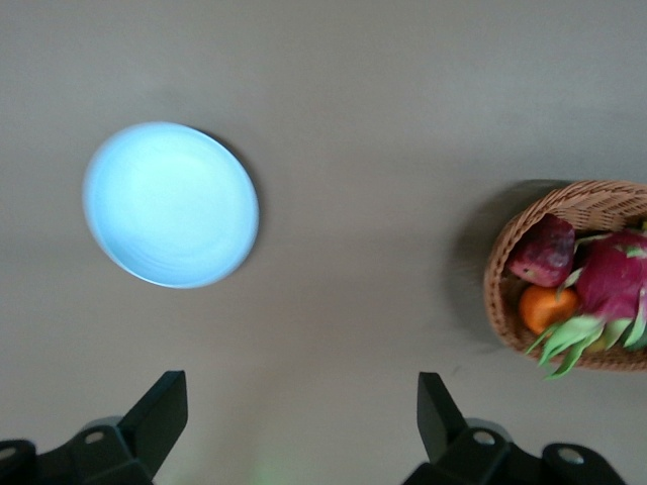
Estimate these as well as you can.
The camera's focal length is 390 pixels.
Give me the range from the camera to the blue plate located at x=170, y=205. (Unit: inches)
18.9 in
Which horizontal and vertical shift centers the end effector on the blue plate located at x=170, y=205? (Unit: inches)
Left: 7.2 in, up: 3.3 in
